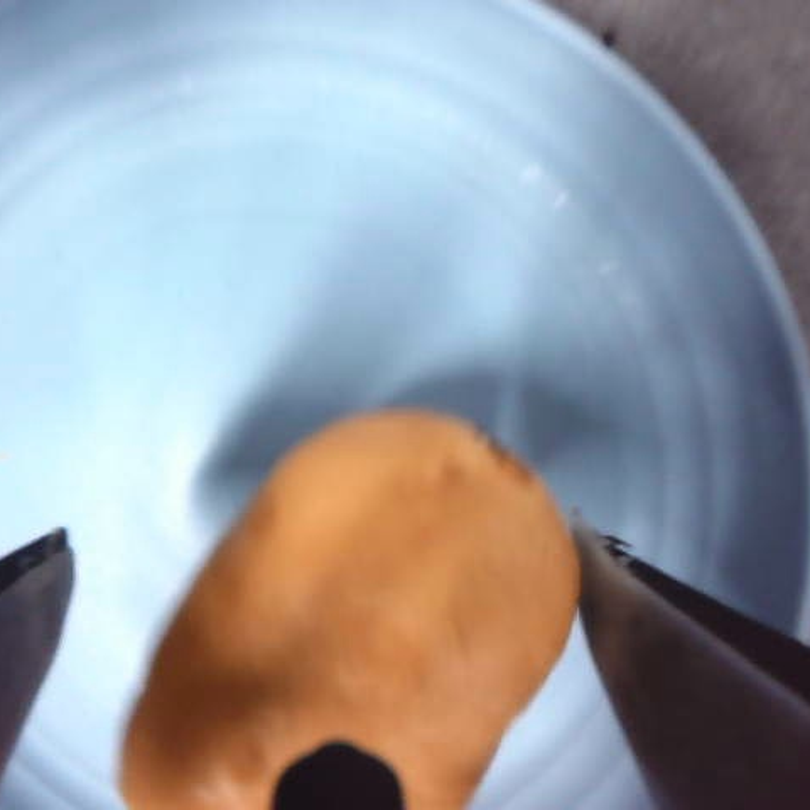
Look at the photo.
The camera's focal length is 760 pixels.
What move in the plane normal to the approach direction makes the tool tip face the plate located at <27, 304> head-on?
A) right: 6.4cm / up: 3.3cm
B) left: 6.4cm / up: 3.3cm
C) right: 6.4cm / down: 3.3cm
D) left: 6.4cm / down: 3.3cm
B
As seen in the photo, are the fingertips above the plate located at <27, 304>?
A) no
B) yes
A
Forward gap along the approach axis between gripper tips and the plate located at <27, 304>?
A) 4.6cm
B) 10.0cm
A
